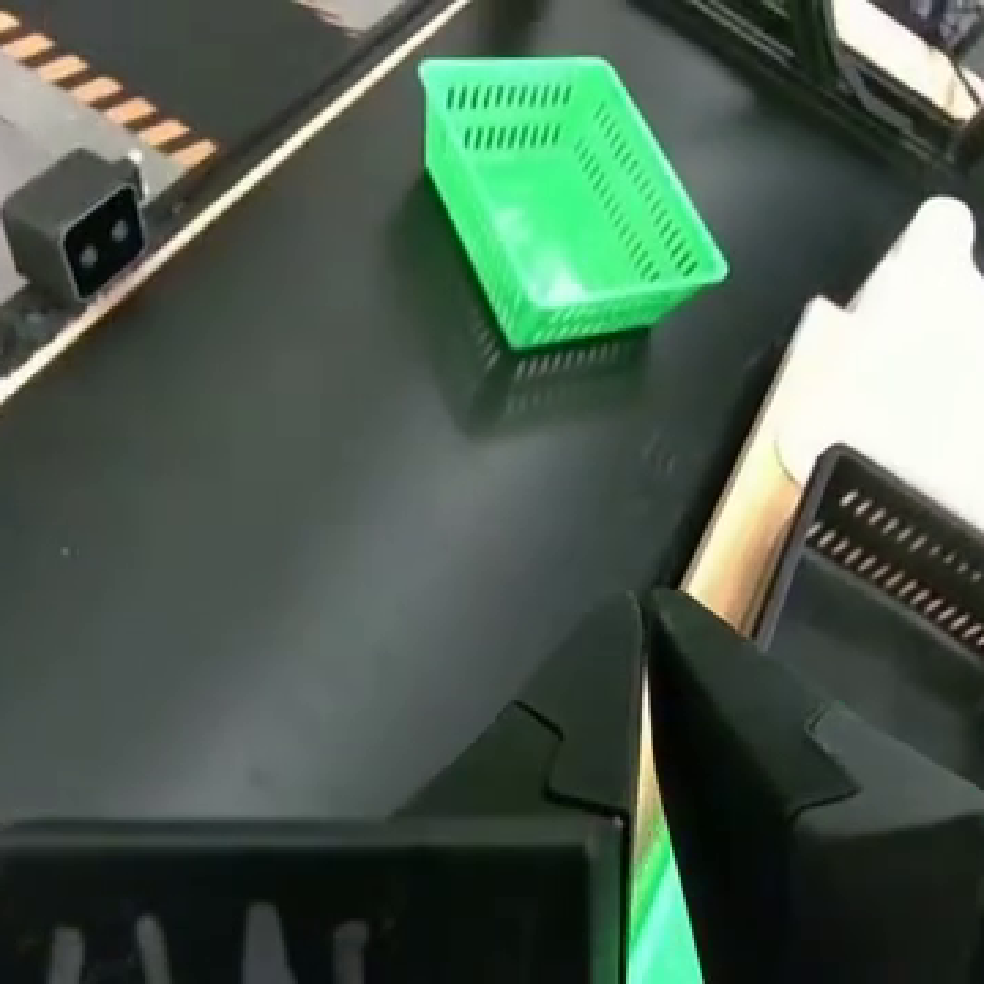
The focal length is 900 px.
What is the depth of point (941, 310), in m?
0.412
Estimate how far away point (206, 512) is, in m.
0.364
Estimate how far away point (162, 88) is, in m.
1.619
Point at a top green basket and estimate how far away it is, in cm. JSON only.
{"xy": [586, 236], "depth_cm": 50.9}
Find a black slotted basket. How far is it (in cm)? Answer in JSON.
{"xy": [974, 657], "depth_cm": 40.8}
